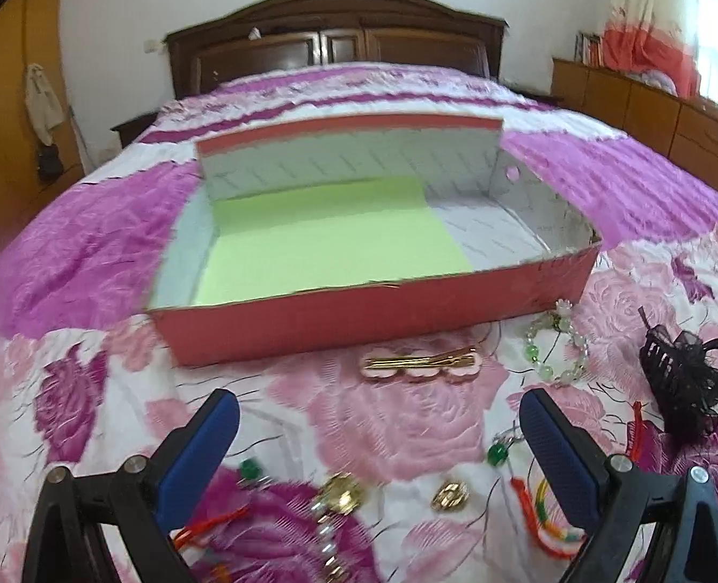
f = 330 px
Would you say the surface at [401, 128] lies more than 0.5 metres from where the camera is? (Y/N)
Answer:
N.
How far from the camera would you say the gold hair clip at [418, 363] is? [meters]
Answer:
0.167 metres.
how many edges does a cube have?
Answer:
A cube has 12 edges.
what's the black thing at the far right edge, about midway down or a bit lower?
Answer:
It looks like a black hair claw clip with some sheer fabric on it.
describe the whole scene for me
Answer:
An open reddish box with a light green sheet inside sits on a bed with a floral cover, and small accessories like beaded jewelry and hair clips are scattered in front of it. Two gripper fingers reach in from the bottom corners. Behind the box are a dark wooden headboard, wooden cabinets and a curtained window.
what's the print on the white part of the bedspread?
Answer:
pink and purple flowers
